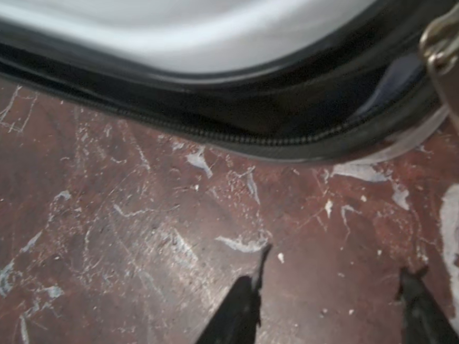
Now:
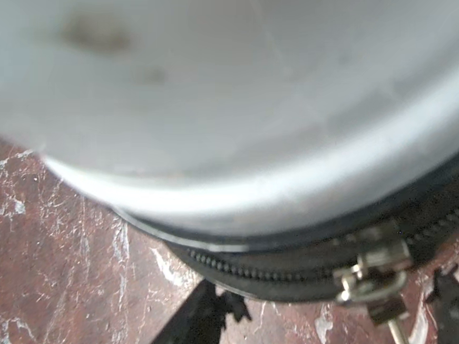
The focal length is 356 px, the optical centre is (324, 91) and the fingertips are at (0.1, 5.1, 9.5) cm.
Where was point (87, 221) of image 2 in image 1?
[136, 257]
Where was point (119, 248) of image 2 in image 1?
[184, 258]
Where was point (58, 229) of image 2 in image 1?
[109, 283]
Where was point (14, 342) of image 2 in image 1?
out of view
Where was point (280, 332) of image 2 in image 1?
[368, 224]
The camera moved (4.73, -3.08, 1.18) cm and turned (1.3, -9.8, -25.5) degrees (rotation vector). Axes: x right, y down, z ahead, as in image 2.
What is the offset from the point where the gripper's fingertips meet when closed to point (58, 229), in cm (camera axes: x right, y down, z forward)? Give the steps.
In image 1: (109, 283)
Lens distortion: small, but non-square pixels can throw off triangulation
Depth by eye ≈ 26.0 cm
Right of the camera ≈ -19.5 cm
Down from the camera ≈ 9.5 cm
From the fingertips = (right, down, depth) − fingertips = (-19.5, 9.5, 26.0) − (0.1, 5.1, 9.5) = (-19.6, 4.4, 16.5) cm
Between the fingers? no
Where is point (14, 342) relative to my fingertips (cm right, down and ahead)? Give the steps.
In image 1: out of view, so can't triangulate
Depth by eye ≈ 23.3 cm
Right of the camera ≈ -20.4 cm
Down from the camera ≈ 15.4 cm
From the fingertips = (right, down, depth) − fingertips = (-20.4, 15.4, 23.3) − (0.1, 5.1, 9.5) = (-20.5, 10.3, 13.8) cm
Between the fingers? no
